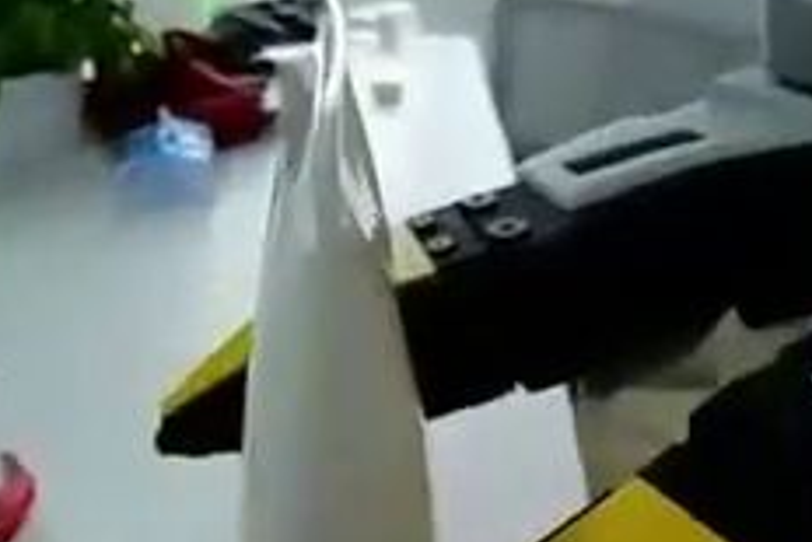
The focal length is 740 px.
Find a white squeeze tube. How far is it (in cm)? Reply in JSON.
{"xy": [337, 526], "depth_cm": 7.7}
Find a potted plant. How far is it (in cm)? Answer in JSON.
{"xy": [26, 19], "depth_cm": 70.7}
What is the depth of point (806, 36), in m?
0.098
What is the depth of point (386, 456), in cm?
7.8
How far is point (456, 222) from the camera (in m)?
0.112
